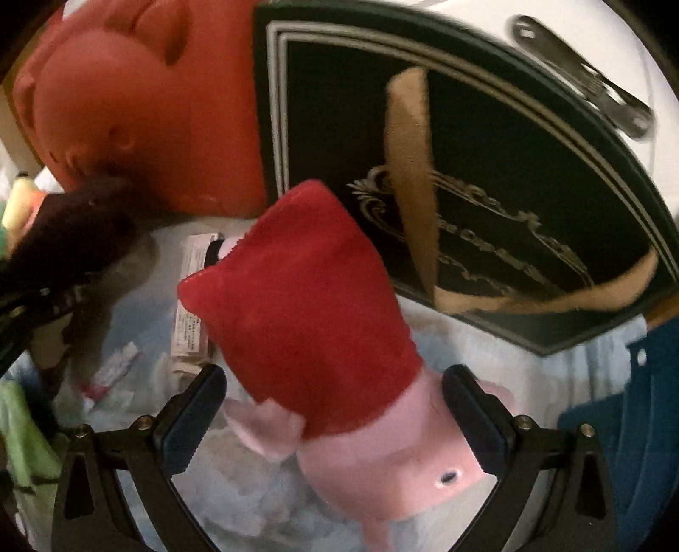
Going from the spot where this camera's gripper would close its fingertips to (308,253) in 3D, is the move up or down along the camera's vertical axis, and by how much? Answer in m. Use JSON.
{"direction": "up", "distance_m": 0.048}

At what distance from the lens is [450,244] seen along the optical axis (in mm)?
106

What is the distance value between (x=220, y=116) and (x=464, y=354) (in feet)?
0.670

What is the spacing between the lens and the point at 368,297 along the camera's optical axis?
89 millimetres

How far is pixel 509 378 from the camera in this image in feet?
0.518

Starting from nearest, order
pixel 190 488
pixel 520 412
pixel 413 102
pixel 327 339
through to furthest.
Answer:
pixel 413 102
pixel 327 339
pixel 190 488
pixel 520 412

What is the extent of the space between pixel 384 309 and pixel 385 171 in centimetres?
5.2

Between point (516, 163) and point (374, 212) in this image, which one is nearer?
point (516, 163)

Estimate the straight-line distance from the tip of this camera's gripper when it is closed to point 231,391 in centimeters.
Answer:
6.9

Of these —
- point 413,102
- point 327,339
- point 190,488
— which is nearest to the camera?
point 413,102

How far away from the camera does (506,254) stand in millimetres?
96

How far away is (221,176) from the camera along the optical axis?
0.452ft

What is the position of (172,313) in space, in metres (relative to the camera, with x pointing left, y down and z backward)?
(0.112, 0.017, -0.156)

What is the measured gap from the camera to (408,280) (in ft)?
0.502

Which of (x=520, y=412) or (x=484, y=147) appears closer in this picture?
(x=484, y=147)

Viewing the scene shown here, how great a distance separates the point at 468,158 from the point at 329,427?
0.108 m

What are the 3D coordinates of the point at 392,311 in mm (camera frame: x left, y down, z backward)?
(-21, 8, -93)

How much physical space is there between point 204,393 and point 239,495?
0.092 m

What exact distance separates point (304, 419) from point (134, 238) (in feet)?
0.665

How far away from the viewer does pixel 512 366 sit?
16.2cm

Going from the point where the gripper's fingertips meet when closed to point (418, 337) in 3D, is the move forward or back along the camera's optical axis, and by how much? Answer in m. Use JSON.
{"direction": "forward", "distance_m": 0.035}

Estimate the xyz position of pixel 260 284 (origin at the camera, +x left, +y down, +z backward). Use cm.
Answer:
(2.5, -0.1, -8.7)

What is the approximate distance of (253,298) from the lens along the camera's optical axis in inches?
3.42

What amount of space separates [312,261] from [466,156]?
6.3 centimetres

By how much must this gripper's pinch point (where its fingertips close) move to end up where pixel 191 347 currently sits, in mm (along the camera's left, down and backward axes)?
(91, 0, -14)

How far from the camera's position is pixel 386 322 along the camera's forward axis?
9.0cm
